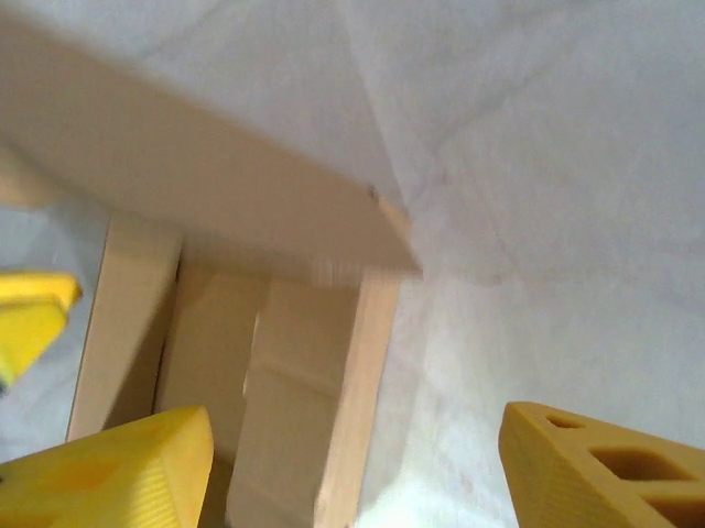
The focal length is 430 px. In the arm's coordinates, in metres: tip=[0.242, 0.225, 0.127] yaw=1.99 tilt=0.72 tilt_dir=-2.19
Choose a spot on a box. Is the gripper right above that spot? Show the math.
Box: pixel (253, 268)
Where the gripper would land: (458, 374)
Offset right in the picture ≈ -0.114 m
Offset up in the picture ≈ 0.057 m
Picture right, in the arm's axes = (cos(yaw), sin(yaw)) = (cos(1.99), sin(1.99)) = (-0.407, 0.913)
Picture up, in the arm's axes = (-sin(yaw), cos(yaw)) = (-0.913, -0.407)
Move = offset right · picture right + offset up · picture up = -0.114 · (-0.407, 0.913) + 0.057 · (-0.913, -0.407) = (-0.006, -0.127) m
New position = tip + move = (0.242, 0.225) + (-0.006, -0.127) = (0.236, 0.098) m
Length of the move = √((-0.006)² + (-0.127)²) = 0.127 m
Lined up (within 0.02 m)? 0.127 ≥ 0.02, so no
